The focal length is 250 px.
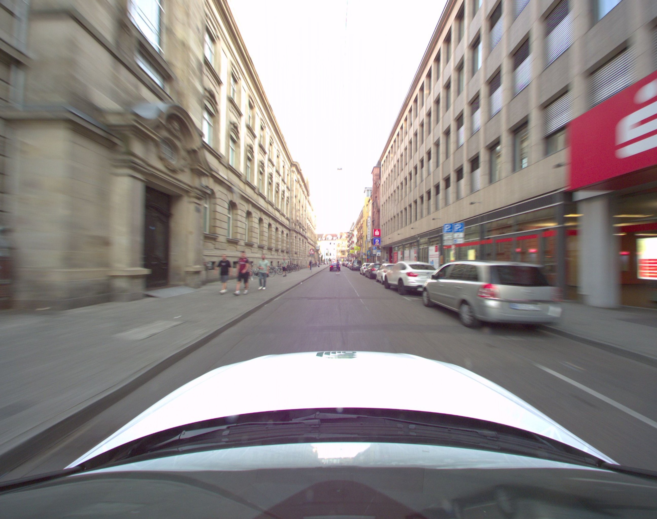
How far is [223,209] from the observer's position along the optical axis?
16.5 m

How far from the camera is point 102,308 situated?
687cm

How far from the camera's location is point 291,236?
1565 inches

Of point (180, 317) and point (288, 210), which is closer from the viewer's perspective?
point (180, 317)

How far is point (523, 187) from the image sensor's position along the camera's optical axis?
406 inches

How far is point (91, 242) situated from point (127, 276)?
4.11 ft

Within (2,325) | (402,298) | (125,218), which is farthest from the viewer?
(402,298)

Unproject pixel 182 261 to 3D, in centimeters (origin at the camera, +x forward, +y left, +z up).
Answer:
(1069, 657, -16)

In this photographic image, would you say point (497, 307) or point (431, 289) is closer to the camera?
point (497, 307)

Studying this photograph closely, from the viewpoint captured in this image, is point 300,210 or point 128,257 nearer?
point 128,257

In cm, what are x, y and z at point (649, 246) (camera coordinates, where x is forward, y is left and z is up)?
(732, -941, 35)

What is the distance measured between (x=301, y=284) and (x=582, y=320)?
46.6ft

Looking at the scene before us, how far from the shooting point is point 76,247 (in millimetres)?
6490

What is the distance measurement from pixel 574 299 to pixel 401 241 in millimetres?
21163

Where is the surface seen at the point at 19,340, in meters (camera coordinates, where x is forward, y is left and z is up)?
(4.19, 5.34, -1.39)

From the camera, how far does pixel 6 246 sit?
19.6 feet

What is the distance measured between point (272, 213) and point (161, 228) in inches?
750

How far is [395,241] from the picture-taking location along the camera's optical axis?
3177 centimetres

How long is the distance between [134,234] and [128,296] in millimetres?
1901

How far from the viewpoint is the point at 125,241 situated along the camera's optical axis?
7.58 m

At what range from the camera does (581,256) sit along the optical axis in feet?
26.5

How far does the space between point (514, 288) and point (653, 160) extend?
4005 millimetres

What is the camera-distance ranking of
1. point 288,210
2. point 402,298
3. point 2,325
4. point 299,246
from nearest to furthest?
point 2,325, point 402,298, point 288,210, point 299,246
